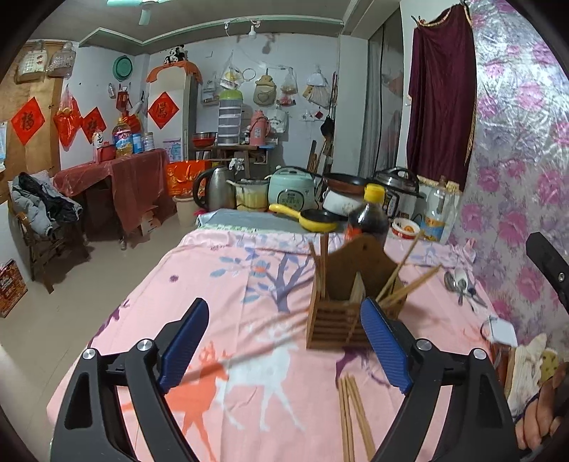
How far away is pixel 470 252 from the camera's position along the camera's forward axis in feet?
1.962

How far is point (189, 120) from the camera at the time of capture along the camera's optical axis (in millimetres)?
2019

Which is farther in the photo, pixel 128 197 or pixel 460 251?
pixel 128 197

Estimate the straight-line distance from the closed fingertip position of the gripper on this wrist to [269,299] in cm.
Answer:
33.8

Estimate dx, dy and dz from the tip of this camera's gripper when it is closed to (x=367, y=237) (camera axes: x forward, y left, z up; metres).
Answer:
(0.190, -0.127, 0.042)

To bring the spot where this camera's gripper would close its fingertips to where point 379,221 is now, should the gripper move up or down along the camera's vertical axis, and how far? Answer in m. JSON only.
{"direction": "up", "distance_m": 0.067}

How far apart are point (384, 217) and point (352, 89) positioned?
86.67 inches

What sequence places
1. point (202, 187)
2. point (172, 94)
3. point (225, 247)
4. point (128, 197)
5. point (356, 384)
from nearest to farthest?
point (356, 384), point (225, 247), point (202, 187), point (128, 197), point (172, 94)

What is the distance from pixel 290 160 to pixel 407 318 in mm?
2290

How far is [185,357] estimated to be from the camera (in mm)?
80

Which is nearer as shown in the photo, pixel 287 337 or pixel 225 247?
pixel 287 337

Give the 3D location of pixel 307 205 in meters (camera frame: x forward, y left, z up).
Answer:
(0.956, -0.098, 0.159)

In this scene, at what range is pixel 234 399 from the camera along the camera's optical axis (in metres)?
0.253

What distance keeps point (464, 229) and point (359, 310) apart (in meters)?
0.681

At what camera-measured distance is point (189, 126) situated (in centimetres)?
205.2

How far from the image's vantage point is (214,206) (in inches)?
39.47

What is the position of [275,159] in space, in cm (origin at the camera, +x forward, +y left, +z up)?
(239.5, 11.4, 95.1)

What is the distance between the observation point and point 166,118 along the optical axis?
6.105 feet

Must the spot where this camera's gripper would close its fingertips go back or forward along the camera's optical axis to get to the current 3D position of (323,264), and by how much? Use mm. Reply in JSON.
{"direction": "forward", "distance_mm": 138}

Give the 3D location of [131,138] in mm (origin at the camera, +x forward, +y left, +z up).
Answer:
(1296, 1250, 843)

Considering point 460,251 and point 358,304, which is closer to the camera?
point 358,304

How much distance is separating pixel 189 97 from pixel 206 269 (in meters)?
2.315

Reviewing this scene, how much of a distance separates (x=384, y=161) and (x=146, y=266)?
2.447m

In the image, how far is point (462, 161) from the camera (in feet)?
1.857

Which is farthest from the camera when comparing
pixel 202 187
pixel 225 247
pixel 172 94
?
pixel 172 94

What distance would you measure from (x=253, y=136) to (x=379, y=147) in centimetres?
133.8

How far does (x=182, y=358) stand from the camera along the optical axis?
76mm
